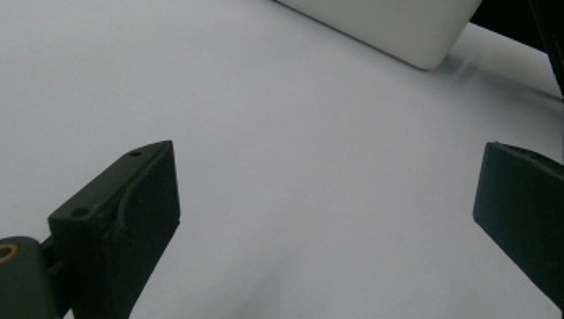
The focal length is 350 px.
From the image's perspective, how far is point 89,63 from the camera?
260 millimetres

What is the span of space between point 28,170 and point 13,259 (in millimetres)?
154

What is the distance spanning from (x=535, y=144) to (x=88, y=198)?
347 millimetres

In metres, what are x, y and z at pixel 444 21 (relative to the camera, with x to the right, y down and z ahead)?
(0.149, -0.126, 0.315)

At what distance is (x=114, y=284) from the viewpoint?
0.219 feet

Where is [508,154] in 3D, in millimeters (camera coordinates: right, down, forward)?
(58, -1, 89)

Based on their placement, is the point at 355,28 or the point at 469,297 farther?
the point at 355,28

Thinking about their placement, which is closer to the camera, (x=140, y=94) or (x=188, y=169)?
(x=188, y=169)

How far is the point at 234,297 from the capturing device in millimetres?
160

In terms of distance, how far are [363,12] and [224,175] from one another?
0.245 meters

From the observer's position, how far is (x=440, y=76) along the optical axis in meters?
0.353

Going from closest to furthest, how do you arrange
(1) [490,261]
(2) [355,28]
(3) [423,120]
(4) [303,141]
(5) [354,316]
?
(5) [354,316] → (1) [490,261] → (4) [303,141] → (3) [423,120] → (2) [355,28]

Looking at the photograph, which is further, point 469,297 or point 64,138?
point 64,138

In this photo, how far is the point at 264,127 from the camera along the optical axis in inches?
9.74

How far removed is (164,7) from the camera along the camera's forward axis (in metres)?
0.347

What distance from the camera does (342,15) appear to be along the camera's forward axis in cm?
36.8

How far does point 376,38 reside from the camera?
35.9 centimetres

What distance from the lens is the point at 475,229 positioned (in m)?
0.217

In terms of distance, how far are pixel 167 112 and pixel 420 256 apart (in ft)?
0.598

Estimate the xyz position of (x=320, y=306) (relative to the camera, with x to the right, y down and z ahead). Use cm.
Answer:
(1.8, 6.9, 16.4)

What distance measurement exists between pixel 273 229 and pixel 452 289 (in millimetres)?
100

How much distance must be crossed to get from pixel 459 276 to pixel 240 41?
0.260 metres

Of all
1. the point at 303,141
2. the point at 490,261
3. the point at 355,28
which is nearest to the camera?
the point at 490,261
